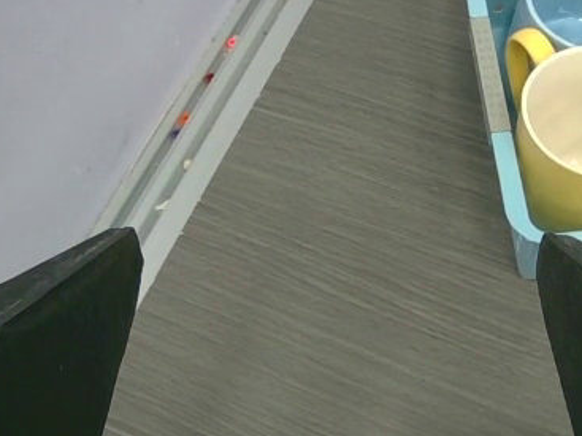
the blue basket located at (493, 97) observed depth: 359mm.
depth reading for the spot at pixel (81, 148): 481mm.
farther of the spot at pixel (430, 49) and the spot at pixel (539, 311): The spot at pixel (430, 49).
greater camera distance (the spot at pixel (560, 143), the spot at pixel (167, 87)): The spot at pixel (167, 87).
